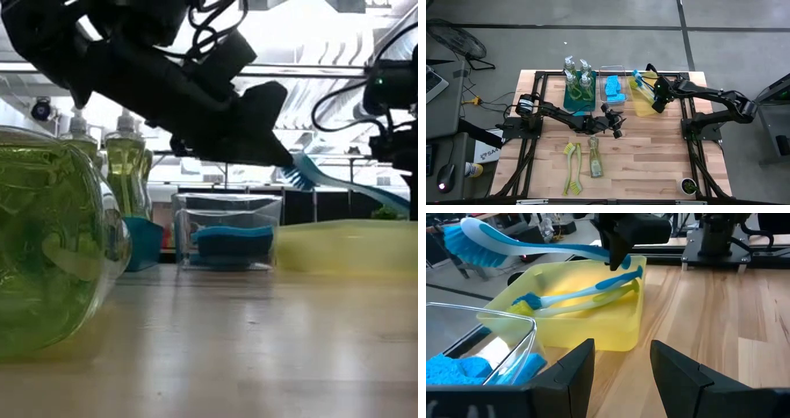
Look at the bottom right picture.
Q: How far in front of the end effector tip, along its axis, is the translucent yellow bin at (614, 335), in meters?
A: 0.131
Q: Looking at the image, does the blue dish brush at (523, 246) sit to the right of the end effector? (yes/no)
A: No.
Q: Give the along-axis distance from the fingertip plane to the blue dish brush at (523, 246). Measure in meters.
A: 0.156
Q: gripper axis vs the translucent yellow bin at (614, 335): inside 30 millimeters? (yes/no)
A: No.
